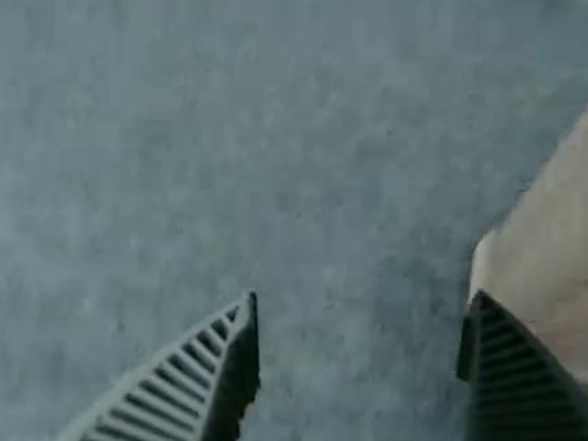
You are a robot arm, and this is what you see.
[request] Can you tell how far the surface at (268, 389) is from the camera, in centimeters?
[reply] 28.6 centimeters
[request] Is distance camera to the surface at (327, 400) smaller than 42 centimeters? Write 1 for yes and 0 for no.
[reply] 1
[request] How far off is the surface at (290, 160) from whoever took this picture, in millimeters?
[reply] 329 millimeters
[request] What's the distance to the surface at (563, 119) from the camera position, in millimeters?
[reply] 333 millimeters
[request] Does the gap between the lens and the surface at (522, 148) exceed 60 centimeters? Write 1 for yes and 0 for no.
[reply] 0
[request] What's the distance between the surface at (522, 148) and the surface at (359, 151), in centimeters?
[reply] 9.0 centimeters
